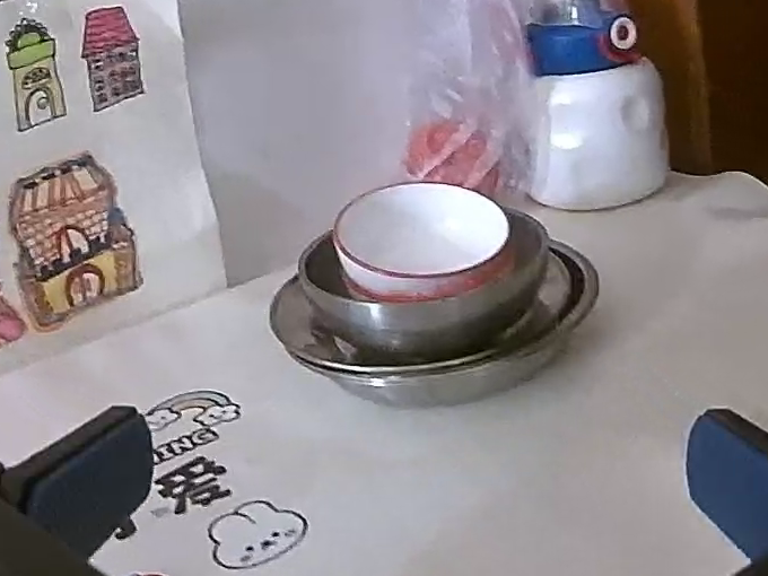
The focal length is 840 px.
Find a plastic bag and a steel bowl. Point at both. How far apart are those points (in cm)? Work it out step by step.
Plastic bag: pixel (469, 68), depth ~ 53.8 cm
Steel bowl: pixel (400, 333), depth ~ 37.9 cm
Difference across the image ~ 15.5 cm
Depth difference = 53.8 - 37.9 = 15.9 cm
Distance = sqrt(difference across the image**2 + depth difference**2) = sqrt(15.5**2 + 15.9**2) = 22.2 cm
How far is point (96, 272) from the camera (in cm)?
51.2
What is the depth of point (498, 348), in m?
0.372
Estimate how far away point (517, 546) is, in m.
0.289
